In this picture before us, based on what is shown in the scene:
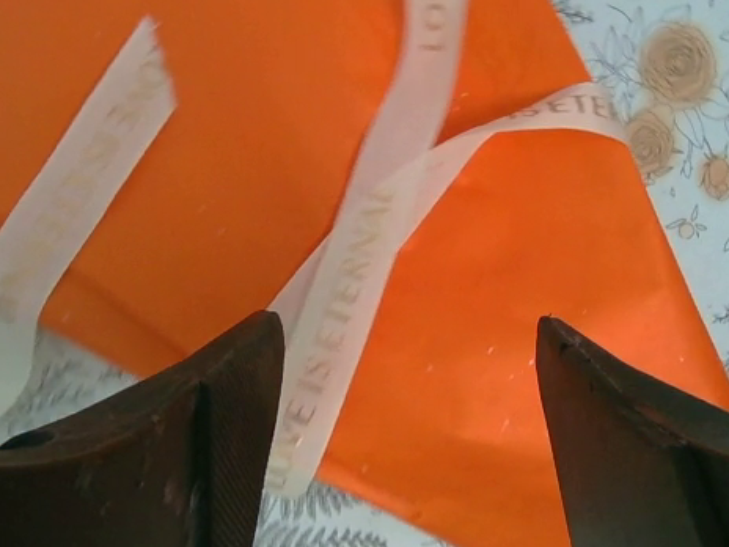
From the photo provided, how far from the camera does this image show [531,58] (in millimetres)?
232

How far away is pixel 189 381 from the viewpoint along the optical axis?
10.3 centimetres

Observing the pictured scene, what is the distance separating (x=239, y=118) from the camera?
0.696 ft

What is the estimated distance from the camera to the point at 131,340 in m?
0.216

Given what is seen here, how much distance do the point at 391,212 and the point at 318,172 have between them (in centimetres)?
3.0

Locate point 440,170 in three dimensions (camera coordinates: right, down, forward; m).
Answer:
(0.028, -0.038, 0.223)

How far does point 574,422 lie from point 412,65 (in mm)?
157

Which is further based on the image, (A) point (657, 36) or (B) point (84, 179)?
(A) point (657, 36)

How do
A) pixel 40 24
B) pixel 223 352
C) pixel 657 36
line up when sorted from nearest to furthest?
pixel 223 352 → pixel 40 24 → pixel 657 36

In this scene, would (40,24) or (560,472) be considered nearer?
(560,472)

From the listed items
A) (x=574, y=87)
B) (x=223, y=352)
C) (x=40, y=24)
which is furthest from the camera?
(x=574, y=87)

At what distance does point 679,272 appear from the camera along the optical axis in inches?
9.12

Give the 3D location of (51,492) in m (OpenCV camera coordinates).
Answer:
(-0.028, 0.020, 0.058)

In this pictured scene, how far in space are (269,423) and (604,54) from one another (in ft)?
0.741

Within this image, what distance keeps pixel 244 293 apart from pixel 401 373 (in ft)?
0.199

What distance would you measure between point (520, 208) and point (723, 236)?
117 mm

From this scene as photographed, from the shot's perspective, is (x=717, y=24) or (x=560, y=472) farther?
(x=717, y=24)

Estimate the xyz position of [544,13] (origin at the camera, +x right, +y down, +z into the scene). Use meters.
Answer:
(0.071, -0.102, 0.234)

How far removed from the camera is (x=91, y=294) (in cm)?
21.5

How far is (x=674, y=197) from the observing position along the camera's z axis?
27.3cm

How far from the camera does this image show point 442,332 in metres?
0.222

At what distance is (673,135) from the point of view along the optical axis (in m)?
0.272

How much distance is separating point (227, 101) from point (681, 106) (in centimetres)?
20.4
